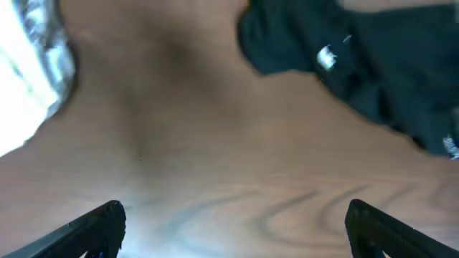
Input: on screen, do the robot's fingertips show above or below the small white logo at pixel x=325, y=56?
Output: The robot's fingertips appear below the small white logo at pixel x=325, y=56 in the image.
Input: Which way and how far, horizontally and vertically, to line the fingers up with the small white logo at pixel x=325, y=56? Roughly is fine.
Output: 13 centimetres to the right and 2 centimetres up, then it's aligned.
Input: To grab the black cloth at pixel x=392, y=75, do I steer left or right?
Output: Going by the photo, right.
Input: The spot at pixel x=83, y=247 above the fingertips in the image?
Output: No.
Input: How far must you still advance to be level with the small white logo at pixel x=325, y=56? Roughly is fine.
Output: 27 centimetres in the pointing direction.
